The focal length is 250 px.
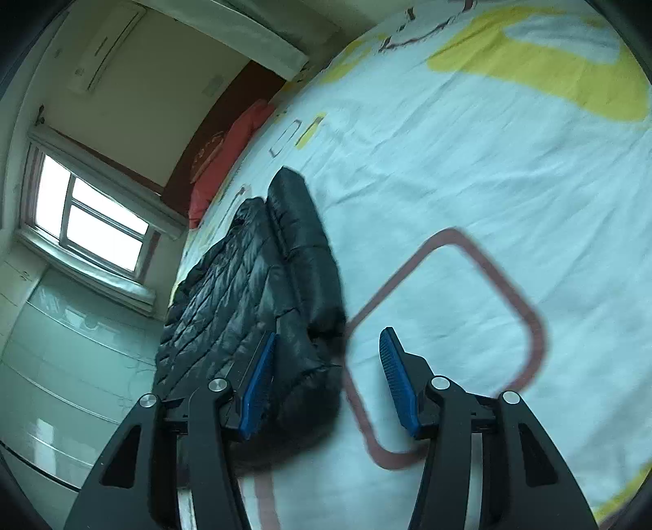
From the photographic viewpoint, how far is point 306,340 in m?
0.121

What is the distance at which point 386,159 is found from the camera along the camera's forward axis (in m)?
0.182

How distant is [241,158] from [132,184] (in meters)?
1.259

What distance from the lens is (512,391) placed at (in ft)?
0.202

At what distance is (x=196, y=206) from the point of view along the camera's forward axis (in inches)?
52.31

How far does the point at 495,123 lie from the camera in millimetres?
109

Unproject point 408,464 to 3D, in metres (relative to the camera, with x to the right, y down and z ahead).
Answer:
(0.033, 0.081, 0.081)

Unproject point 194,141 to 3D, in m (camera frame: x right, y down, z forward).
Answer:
(-0.999, -0.991, 1.459)

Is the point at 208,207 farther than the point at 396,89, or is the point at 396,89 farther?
the point at 208,207

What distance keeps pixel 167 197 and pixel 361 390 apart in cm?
212.9

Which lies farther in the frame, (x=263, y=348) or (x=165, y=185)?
(x=165, y=185)

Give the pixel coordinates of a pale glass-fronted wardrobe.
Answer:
[61, 367]

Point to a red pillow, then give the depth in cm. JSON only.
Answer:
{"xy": [228, 159], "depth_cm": 120.0}

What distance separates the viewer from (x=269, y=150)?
597mm

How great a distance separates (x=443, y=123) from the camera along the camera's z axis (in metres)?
0.144

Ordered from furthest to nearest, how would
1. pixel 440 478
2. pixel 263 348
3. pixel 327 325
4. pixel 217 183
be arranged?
1. pixel 217 183
2. pixel 327 325
3. pixel 263 348
4. pixel 440 478

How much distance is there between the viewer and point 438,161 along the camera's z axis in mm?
137

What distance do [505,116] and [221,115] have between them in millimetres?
1886

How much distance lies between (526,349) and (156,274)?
103.86 inches
